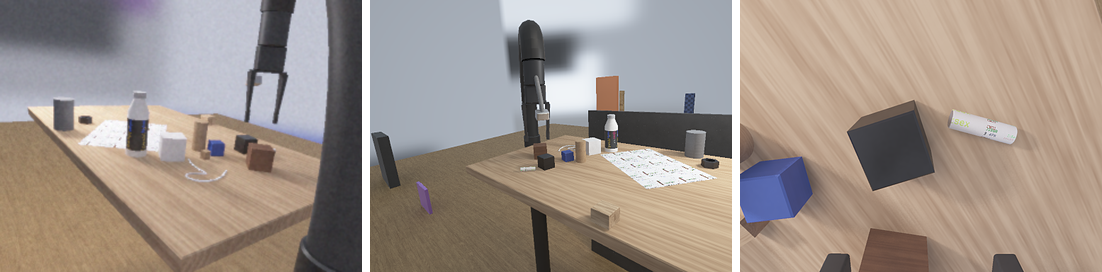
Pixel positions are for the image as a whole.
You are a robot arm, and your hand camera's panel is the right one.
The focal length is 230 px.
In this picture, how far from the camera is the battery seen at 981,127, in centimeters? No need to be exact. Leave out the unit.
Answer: 17
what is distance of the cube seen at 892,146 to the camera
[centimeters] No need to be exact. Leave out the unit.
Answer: 14
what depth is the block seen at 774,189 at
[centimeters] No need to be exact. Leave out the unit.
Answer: 16
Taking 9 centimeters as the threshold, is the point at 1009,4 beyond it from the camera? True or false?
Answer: True.
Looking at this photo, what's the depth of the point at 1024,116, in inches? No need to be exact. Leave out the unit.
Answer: 7
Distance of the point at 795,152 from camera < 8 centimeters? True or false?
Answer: False.
